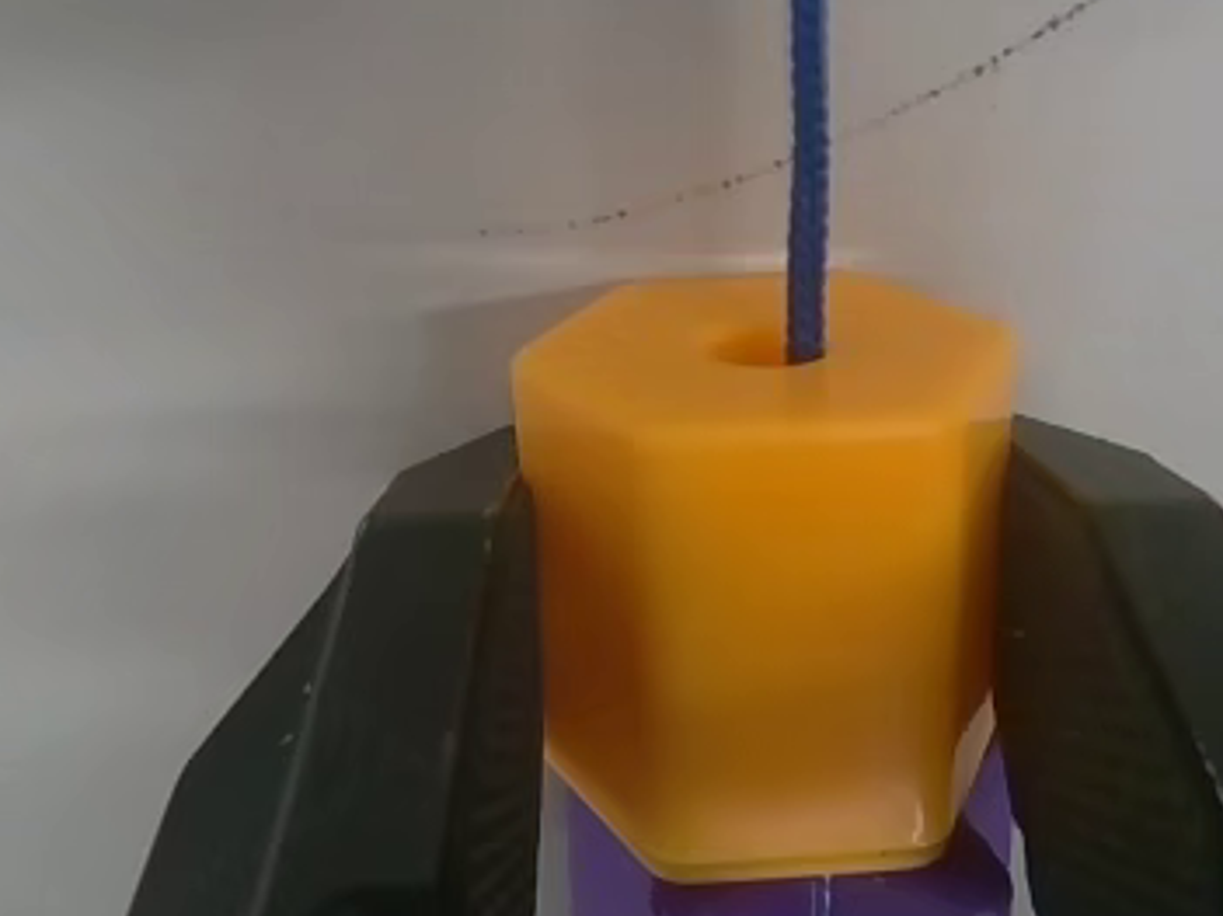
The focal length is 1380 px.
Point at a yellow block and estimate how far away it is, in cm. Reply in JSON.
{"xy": [768, 534], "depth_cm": 7.9}
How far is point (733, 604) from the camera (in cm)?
8.0
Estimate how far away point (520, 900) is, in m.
0.078
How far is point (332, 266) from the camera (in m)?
0.102
